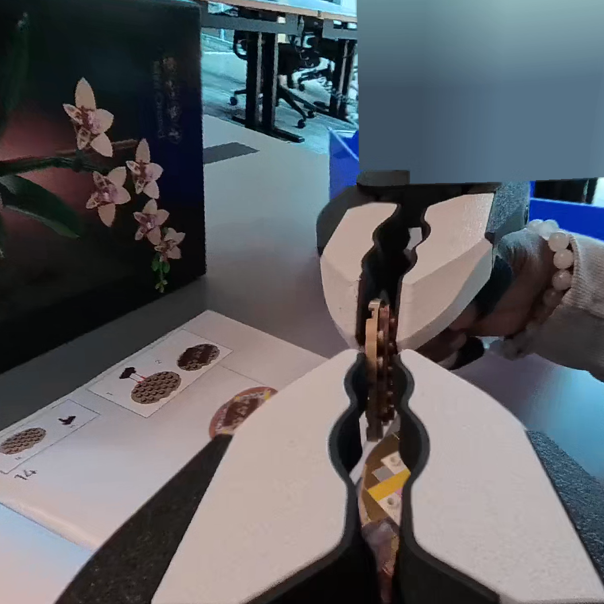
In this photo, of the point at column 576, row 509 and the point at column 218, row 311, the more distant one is the point at column 218, row 311.
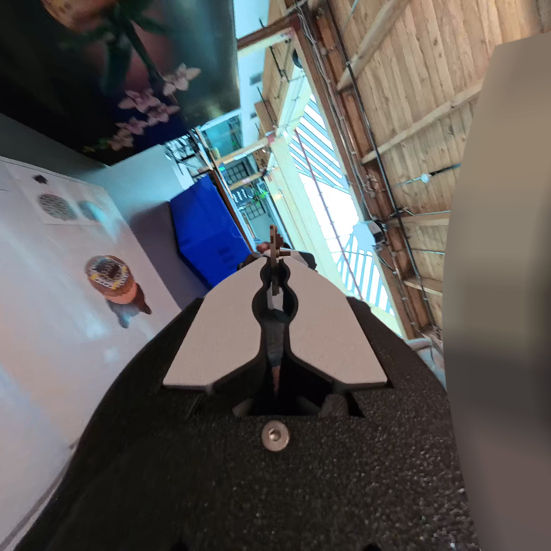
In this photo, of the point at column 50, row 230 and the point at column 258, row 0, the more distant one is the point at column 258, row 0.
